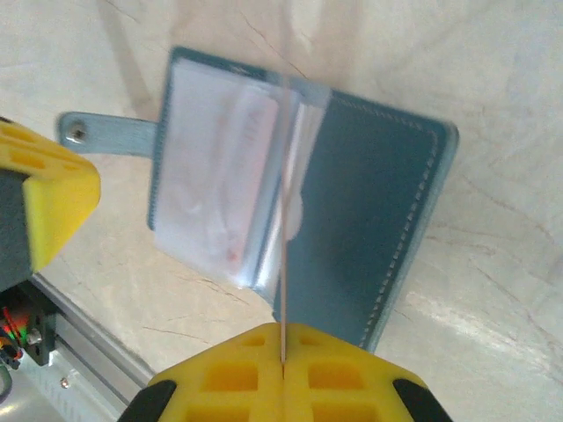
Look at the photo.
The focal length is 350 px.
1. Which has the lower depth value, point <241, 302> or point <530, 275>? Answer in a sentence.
Out of point <241, 302> and point <530, 275>, closest to the camera is point <530, 275>.
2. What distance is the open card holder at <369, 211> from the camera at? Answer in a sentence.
The estimated depth of the open card holder at <369, 211> from the camera is 0.134 m.
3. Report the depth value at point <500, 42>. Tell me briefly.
Measured from the camera, point <500, 42> is 0.109 m away.
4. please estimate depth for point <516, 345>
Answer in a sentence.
The distance from the camera to point <516, 345> comes out to 0.123 m.
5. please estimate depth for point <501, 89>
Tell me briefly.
Point <501, 89> has a depth from the camera of 0.111 m.
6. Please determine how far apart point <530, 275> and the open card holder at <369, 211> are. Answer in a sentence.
In the real scene, point <530, 275> and the open card holder at <369, 211> are separated by 0.058 m, point to point.
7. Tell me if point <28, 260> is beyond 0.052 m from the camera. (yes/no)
Yes.
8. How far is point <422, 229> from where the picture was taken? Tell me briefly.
Point <422, 229> sits 0.130 m from the camera.
